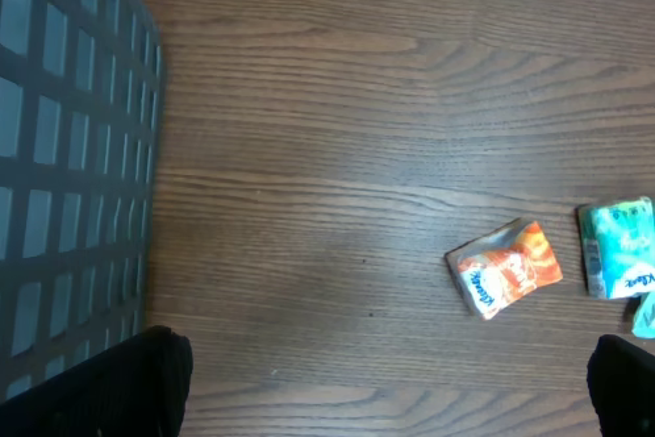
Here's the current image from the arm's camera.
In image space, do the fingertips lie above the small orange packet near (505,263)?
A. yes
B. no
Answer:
B.
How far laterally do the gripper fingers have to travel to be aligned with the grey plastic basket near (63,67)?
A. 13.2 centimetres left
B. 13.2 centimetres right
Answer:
A.
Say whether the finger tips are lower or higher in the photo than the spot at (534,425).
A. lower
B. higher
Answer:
B.
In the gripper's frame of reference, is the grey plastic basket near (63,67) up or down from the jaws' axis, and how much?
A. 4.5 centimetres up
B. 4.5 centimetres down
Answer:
A.
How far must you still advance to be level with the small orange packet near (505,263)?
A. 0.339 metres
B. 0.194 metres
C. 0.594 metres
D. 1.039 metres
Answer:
B.
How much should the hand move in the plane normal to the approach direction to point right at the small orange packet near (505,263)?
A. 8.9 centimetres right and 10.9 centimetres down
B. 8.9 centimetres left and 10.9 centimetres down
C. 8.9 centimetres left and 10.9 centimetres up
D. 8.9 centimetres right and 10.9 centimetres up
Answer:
A.
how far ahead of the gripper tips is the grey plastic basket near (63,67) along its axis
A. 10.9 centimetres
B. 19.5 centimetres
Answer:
A.
